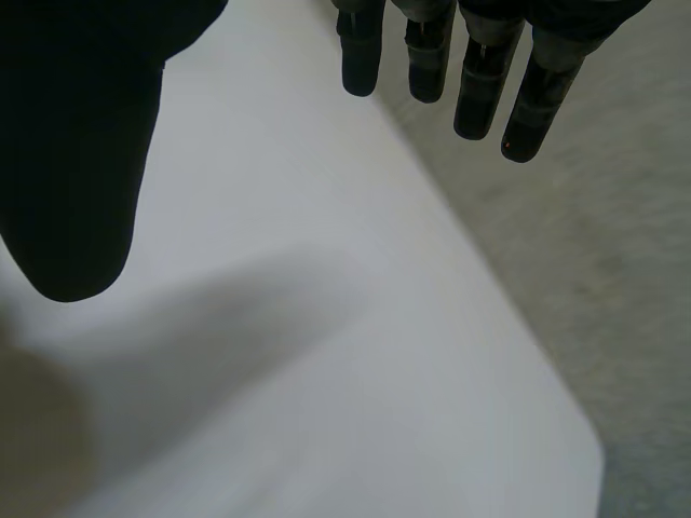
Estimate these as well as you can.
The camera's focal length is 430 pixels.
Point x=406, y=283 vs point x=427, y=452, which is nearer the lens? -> Point x=427, y=452
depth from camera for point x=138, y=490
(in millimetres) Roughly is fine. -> 240 millimeters
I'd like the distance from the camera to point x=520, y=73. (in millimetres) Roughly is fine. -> 626 millimeters
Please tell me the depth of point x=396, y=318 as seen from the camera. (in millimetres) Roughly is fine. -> 483 millimeters
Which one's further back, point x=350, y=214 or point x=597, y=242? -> Point x=597, y=242
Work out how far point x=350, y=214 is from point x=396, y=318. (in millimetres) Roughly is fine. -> 145 millimeters
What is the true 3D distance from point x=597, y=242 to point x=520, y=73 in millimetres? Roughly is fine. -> 274 millimeters
